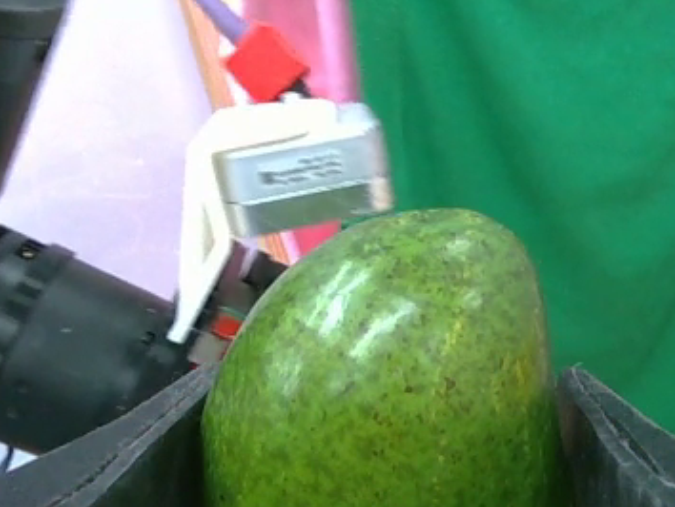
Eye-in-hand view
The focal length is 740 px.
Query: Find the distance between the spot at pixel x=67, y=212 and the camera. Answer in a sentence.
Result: The distance between the lens and the spot at pixel x=67, y=212 is 74.3 centimetres.
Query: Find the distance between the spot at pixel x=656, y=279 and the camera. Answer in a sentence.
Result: The distance between the lens and the spot at pixel x=656, y=279 is 43.6 centimetres.
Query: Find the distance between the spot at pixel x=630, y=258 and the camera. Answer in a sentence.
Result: The distance between the lens and the spot at pixel x=630, y=258 is 42.0 centimetres.
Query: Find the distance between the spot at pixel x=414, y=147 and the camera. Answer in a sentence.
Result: The distance between the lens and the spot at pixel x=414, y=147 is 36.4 centimetres.
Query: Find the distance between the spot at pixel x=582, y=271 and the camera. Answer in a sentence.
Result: The distance between the lens and the spot at pixel x=582, y=271 is 41.6 centimetres.
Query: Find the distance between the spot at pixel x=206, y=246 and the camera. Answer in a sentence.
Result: The distance between the lens and the spot at pixel x=206, y=246 is 19.4 centimetres.
